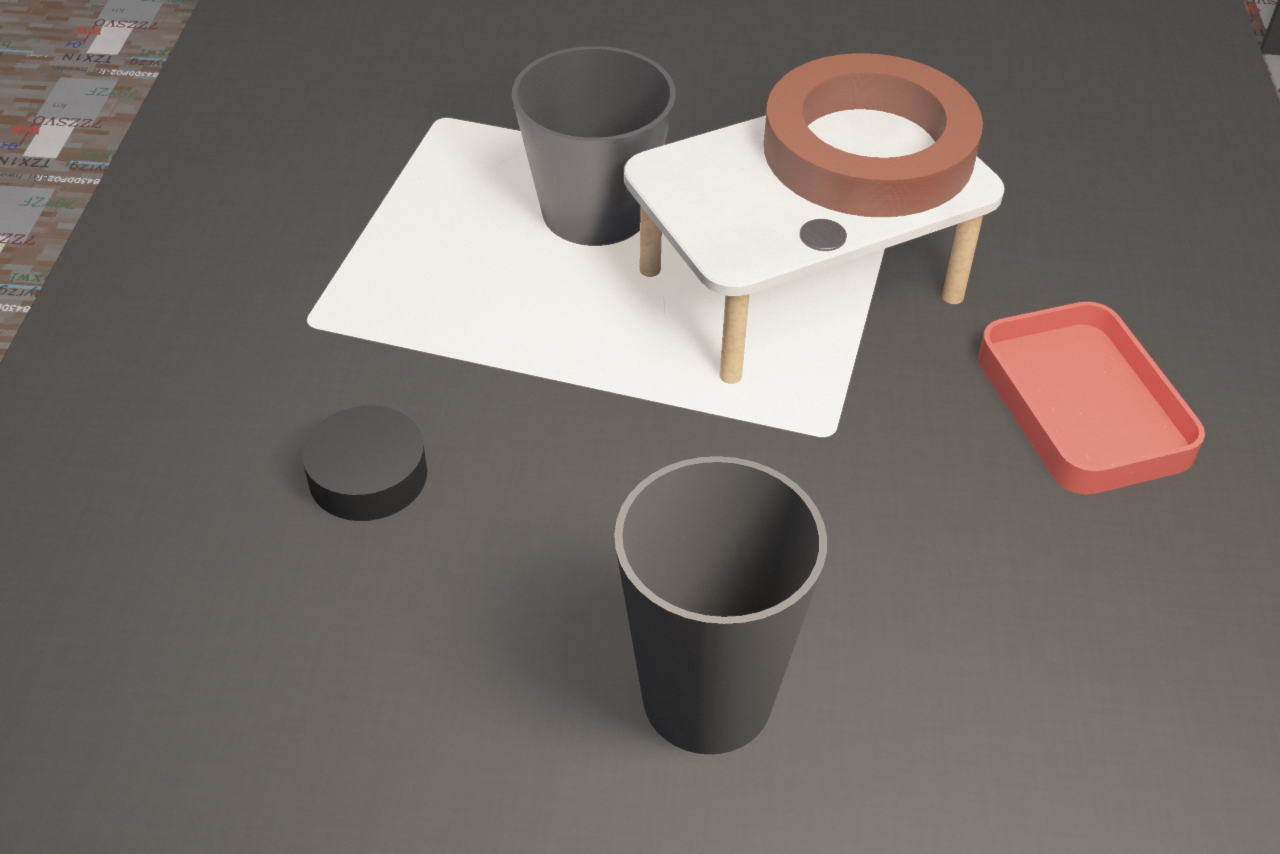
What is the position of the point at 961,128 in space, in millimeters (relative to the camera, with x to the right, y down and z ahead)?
(168, -156, 757)

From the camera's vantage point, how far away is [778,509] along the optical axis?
0.583 meters

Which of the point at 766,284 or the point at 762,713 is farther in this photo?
the point at 766,284

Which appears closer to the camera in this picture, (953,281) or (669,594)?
(669,594)

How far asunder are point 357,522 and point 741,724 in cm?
21.9

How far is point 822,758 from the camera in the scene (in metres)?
0.618

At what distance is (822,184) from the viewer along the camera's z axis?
74.0 cm

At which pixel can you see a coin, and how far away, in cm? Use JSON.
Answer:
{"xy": [823, 234], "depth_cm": 73.2}

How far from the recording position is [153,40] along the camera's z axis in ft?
6.851

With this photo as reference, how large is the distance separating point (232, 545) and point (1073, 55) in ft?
2.120

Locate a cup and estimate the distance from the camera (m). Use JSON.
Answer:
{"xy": [590, 109], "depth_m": 0.854}

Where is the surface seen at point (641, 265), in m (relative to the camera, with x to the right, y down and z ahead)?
(0.001, -0.091, 0.823)

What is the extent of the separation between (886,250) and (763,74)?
0.618 ft

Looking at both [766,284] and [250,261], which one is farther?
[250,261]

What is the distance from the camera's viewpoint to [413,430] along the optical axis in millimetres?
716

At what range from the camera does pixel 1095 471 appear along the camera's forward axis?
27.83 inches

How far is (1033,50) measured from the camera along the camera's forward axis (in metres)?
0.987

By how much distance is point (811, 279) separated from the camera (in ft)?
2.708

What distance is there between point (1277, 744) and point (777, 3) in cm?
61.6
